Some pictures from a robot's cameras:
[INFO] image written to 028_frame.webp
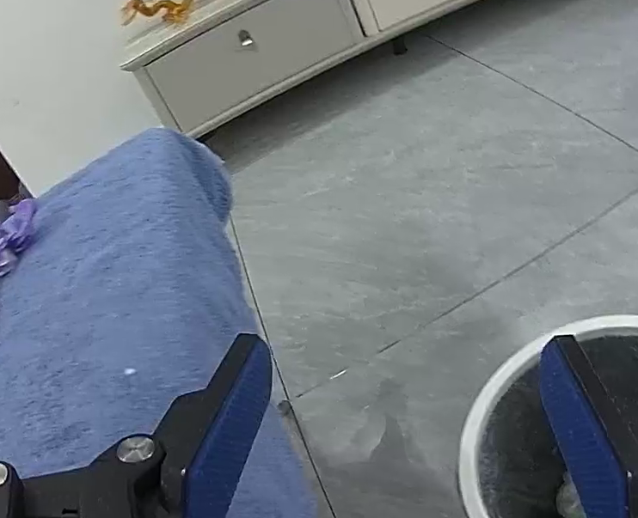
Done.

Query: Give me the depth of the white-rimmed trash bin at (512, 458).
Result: That's 44.7cm.
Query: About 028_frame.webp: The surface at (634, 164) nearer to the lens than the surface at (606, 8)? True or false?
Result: true
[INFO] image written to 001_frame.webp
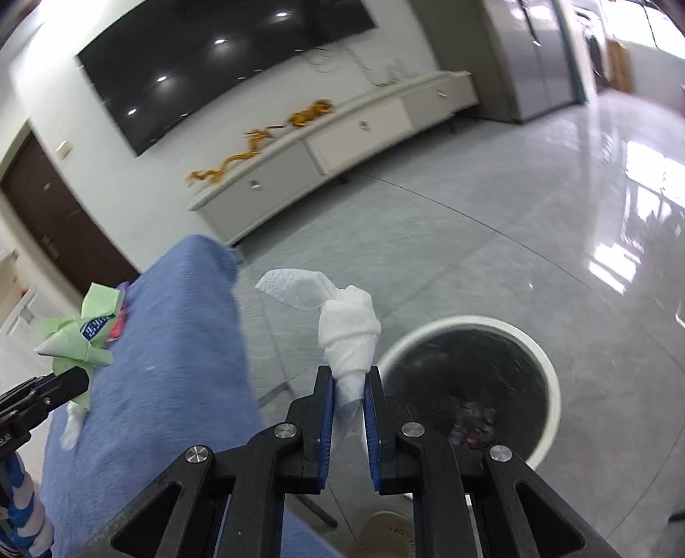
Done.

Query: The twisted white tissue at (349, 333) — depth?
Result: Roughly 11.4cm from the viewpoint.
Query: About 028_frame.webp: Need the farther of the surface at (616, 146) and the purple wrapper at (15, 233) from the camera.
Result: The surface at (616, 146), it's more distant.
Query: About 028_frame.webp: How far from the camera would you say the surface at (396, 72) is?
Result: Estimated at 151.5cm.
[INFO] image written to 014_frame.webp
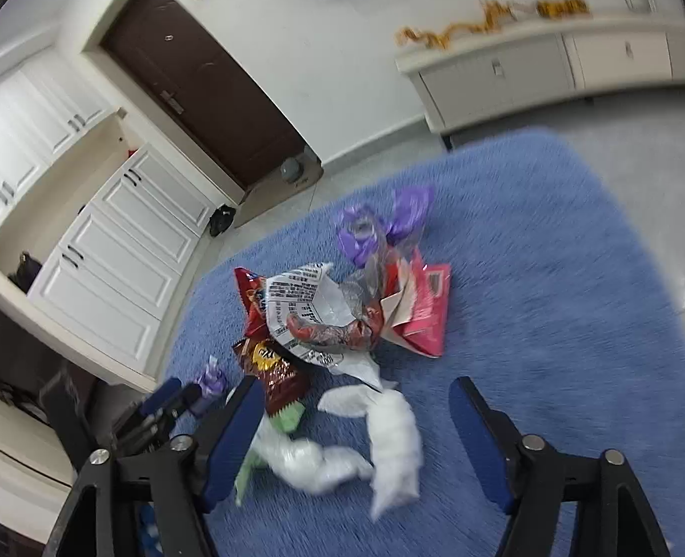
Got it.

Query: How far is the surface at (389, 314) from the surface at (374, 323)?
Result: approx 1.2cm
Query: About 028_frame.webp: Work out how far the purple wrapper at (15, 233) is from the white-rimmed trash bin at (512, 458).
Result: Best guess: 55.1cm.
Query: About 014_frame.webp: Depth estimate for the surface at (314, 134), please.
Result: It's about 141.3cm away.
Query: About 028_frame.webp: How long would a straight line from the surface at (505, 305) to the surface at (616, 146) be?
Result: ~44.6cm
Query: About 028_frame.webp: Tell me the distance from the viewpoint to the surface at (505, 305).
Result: 80.4cm, roughly.
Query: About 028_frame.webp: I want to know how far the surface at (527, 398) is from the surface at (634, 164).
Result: 67.4cm or so.
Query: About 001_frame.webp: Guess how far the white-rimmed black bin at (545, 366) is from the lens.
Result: 27.2cm from the camera.
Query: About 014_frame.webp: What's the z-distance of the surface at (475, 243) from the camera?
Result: Maybe 20.9cm.
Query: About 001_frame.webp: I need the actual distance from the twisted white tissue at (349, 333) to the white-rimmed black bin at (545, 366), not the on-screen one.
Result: Best guess: 30.0cm.
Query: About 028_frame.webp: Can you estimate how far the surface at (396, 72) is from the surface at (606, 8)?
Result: Best guess: 72.0cm.
